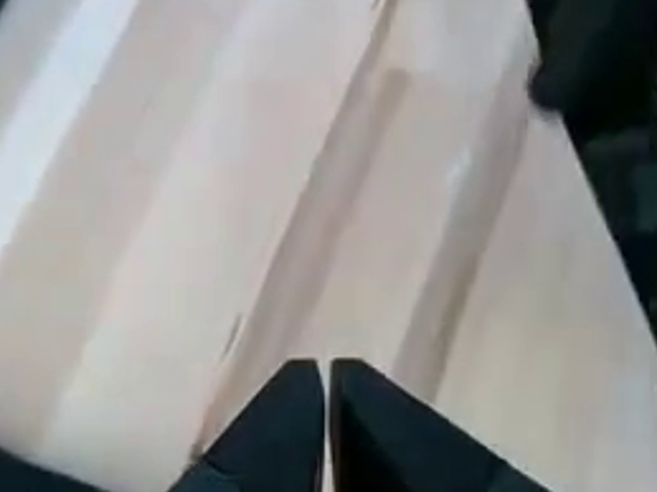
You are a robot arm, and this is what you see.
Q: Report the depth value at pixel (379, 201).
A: About 243 millimetres.
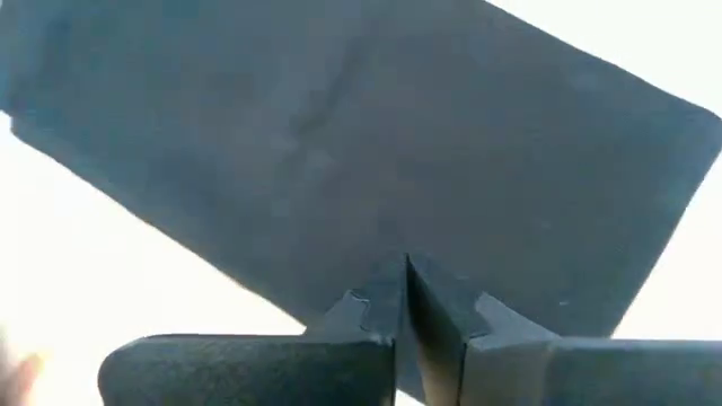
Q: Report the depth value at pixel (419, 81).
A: About 125 millimetres.
